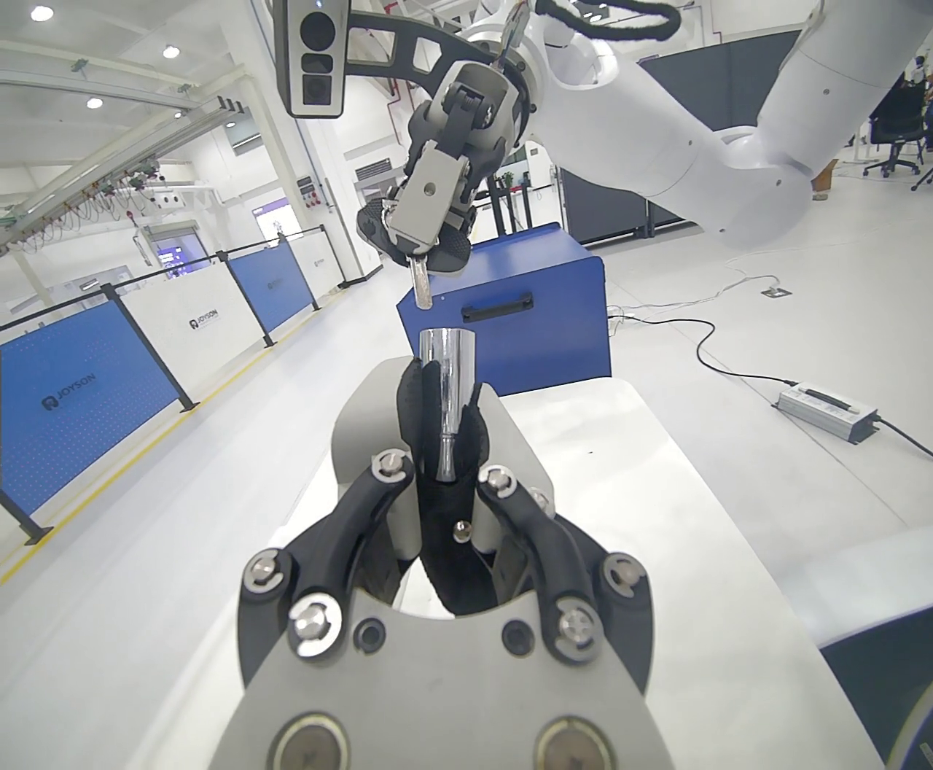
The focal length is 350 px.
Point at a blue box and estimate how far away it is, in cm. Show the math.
Location: (529, 292)
Edges: (406, 332), (604, 295)
Span in pixels = √((604 - 406)² + (332 - 295)²) = 201 px
True span ≈ 40.1 cm
Distance = focal length × true span / span in pixels = 350 × 40.1 / 201 = 69.8 cm
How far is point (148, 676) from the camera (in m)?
1.023
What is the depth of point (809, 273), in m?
2.085
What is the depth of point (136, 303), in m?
2.871
